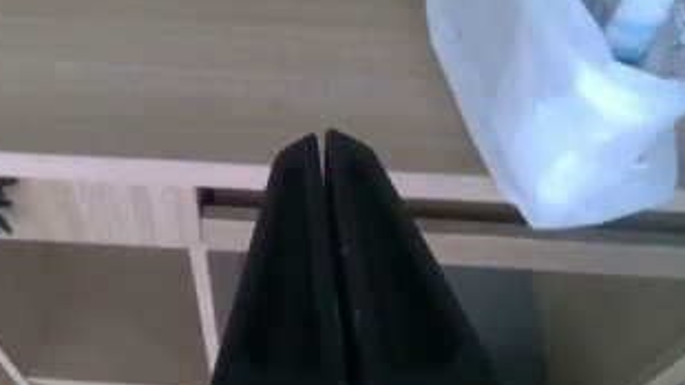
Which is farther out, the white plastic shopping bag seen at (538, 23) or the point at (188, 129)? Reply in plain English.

The point at (188, 129) is farther.

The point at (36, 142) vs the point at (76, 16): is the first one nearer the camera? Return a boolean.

true

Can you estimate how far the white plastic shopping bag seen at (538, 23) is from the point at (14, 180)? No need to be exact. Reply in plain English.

Looks like 0.37 m.

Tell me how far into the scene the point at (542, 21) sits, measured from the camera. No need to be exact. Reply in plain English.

Looks like 0.42 m.

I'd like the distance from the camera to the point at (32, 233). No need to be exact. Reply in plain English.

Its depth is about 0.58 m.

